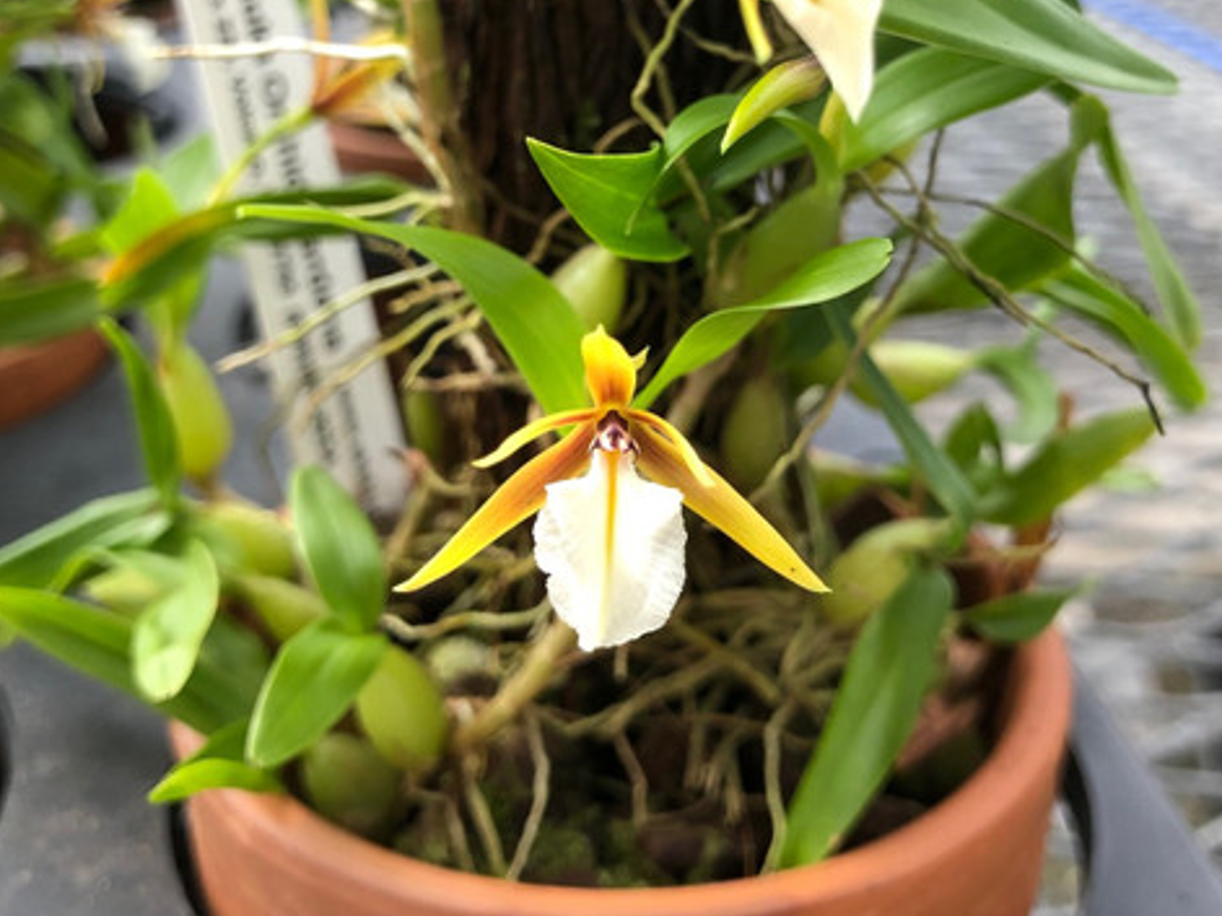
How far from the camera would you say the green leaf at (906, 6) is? 0.304 m
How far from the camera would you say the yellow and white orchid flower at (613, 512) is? 0.295 m
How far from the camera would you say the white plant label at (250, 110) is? 0.444 m
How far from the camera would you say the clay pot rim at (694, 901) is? 0.352 m
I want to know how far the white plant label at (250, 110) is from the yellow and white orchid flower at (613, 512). 0.174 m
